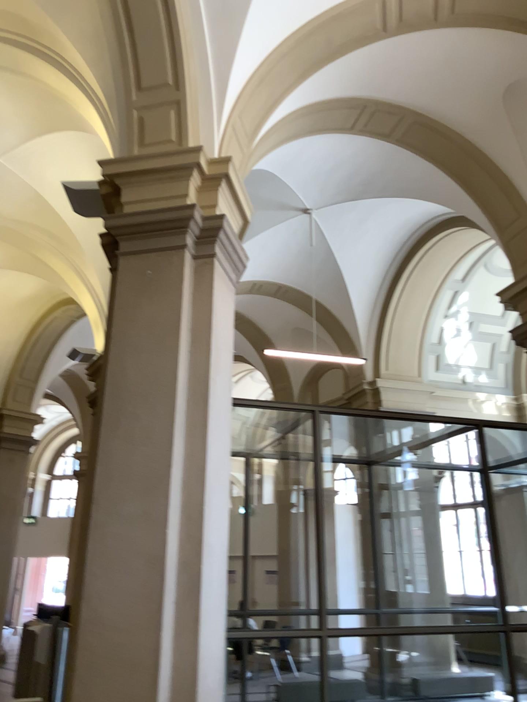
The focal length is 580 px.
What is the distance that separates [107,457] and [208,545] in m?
0.90

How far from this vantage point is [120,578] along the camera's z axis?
11.9 ft

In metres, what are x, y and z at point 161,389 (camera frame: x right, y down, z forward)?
(-0.71, 0.28, 4.02)

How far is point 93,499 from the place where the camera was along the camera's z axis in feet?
12.7

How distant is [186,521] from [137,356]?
119cm

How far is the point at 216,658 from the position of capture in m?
3.66

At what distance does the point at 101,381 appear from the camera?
4211 mm

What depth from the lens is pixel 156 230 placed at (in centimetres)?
448

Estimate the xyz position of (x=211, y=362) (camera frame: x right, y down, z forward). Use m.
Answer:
(-0.39, 0.10, 4.30)

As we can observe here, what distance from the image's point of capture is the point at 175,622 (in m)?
3.59

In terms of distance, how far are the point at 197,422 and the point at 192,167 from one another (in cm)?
204

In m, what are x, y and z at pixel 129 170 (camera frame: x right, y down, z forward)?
(-1.08, -1.43, 4.64)

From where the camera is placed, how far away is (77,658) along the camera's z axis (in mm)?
3545

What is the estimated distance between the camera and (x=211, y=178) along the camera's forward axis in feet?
15.4

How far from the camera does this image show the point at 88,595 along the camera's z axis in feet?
11.9

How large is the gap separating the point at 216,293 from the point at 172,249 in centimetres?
48
